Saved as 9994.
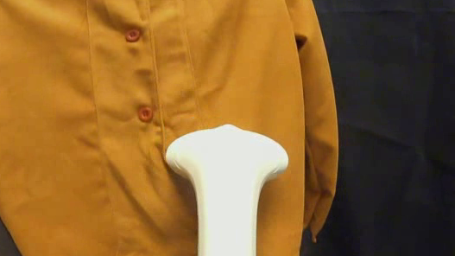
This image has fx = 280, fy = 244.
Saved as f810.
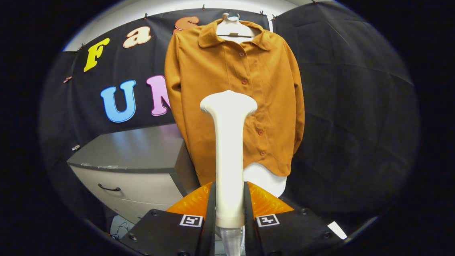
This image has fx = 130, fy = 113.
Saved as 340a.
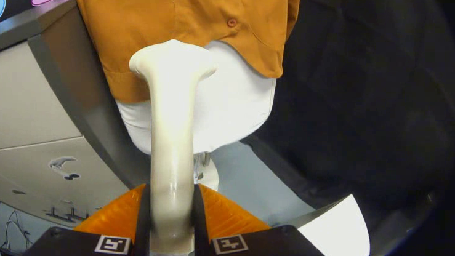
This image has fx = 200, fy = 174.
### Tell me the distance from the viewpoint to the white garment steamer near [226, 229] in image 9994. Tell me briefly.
Around 13.4 cm.

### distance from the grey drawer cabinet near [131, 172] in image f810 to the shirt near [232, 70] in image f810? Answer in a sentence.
I'd say 38.7 cm.

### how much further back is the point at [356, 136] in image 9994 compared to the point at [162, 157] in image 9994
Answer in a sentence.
Depth difference is 40.6 cm.

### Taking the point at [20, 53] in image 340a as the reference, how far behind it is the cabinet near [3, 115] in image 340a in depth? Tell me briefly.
About 3.9 cm.

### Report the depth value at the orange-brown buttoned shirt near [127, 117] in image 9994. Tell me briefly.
About 26.3 cm from the camera.

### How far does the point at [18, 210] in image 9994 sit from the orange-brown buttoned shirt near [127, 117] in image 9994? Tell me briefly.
Just about 16.0 cm.

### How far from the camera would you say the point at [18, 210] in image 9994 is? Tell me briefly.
Approximately 22.5 cm.

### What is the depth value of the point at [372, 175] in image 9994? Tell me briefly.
Depth: 61.5 cm.

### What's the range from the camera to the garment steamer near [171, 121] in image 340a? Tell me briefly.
13.9 cm.

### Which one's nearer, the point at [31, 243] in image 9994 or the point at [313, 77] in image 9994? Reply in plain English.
The point at [31, 243] in image 9994, by the look of it.

